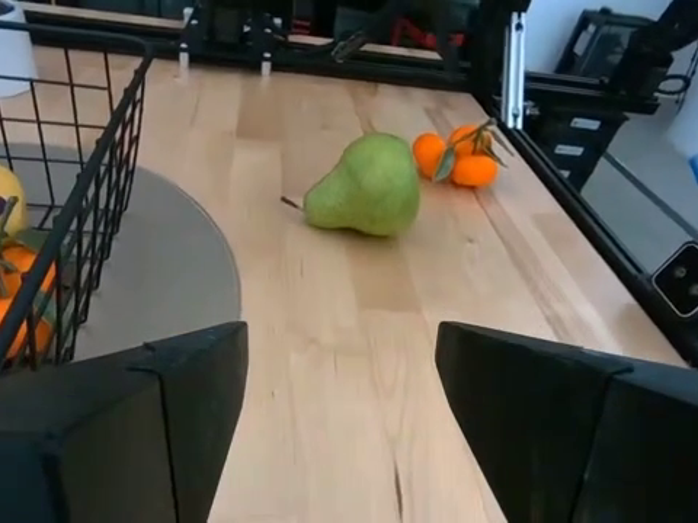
* **width of the pear seen at (362, 198):** 7.3 cm
* **the pear seen at (362, 198) or the green leaf seen at (444, 172) in front:** The pear
